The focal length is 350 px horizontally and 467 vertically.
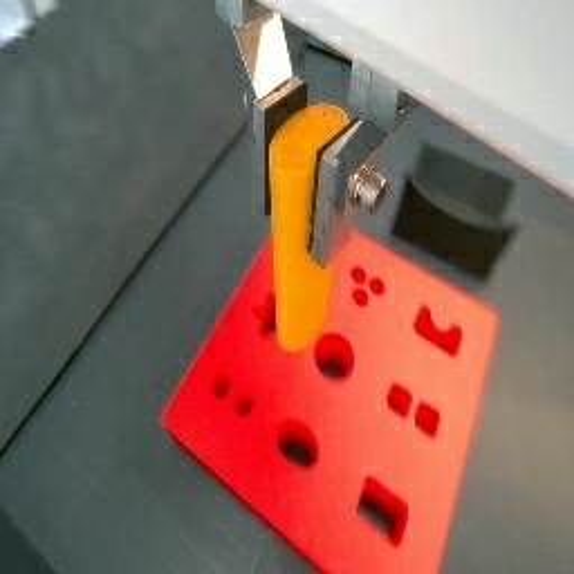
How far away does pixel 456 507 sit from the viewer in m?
0.310

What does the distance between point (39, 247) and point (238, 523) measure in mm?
285

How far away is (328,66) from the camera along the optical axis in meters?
0.600

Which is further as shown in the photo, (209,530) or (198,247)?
(198,247)

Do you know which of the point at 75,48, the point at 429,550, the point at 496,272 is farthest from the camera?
the point at 496,272

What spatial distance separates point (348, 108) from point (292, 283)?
1.501 ft

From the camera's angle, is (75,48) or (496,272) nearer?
(75,48)

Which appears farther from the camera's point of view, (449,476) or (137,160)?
(137,160)

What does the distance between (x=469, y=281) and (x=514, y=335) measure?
63mm

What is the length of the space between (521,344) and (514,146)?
1.266ft

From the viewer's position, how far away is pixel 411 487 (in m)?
0.272

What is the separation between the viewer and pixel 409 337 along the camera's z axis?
1.071 feet

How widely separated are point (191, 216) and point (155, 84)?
0.131m

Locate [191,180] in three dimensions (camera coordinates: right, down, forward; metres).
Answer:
(-0.120, -0.110, 0.474)

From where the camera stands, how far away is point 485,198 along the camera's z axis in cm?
43.8

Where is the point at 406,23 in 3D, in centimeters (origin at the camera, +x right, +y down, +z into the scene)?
(2.4, -3.8, 6.6)

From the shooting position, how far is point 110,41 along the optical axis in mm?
406

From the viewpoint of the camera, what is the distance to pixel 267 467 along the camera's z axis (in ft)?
0.926

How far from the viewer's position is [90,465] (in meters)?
0.333

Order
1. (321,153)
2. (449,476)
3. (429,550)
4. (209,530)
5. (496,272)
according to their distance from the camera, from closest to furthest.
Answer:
(321,153), (429,550), (449,476), (209,530), (496,272)

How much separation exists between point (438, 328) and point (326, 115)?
0.248 metres

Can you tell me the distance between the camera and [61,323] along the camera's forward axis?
368 millimetres

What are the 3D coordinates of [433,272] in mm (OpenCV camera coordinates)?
(184, -15, 419)
